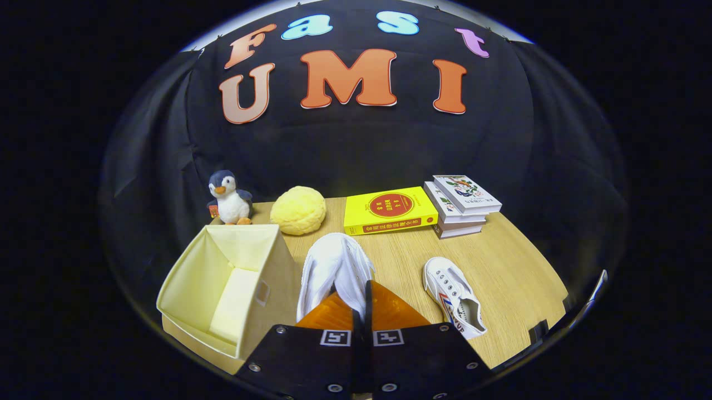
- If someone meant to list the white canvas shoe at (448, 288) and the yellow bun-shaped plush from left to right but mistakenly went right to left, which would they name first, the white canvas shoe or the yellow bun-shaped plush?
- the white canvas shoe
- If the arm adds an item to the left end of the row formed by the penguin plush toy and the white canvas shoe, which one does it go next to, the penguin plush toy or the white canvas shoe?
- the penguin plush toy
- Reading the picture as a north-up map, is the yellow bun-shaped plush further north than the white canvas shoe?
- yes
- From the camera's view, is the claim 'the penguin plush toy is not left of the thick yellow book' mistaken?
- yes
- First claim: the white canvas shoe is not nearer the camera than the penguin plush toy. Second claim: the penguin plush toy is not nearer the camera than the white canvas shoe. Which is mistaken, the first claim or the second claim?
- the first claim
